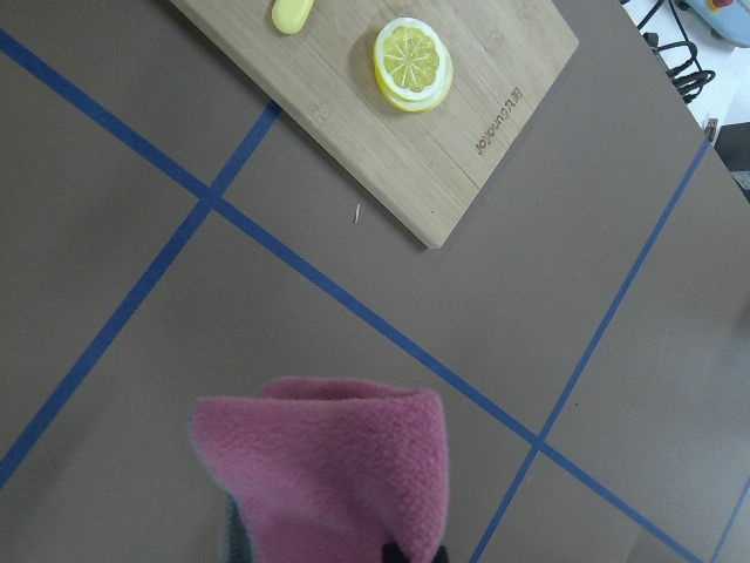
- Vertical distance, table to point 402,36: 3.2 centimeters
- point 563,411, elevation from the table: 0.0 centimeters
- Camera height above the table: 38.6 centimeters
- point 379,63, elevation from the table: 3.3 centimeters
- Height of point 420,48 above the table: 3.2 centimeters
